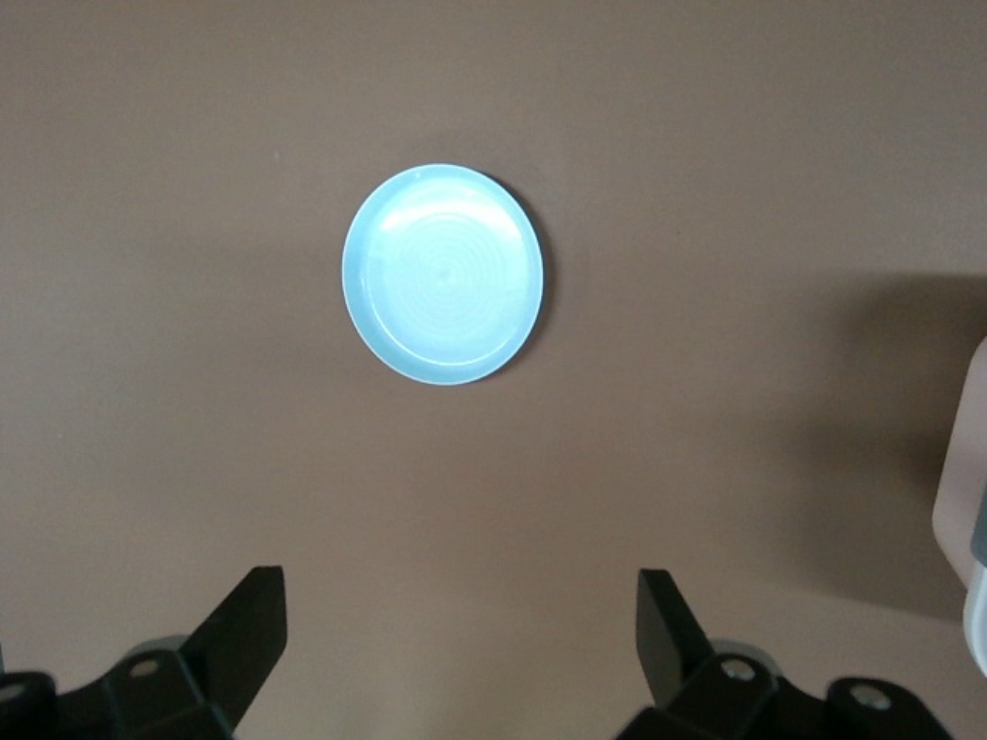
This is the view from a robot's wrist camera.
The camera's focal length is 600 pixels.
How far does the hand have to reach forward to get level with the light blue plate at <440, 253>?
14.3 in more.

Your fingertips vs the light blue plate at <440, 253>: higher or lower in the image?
The fingertips are lower in the image.

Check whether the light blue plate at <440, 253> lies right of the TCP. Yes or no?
no

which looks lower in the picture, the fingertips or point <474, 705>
In the picture, point <474, 705> appears lower than the fingertips.

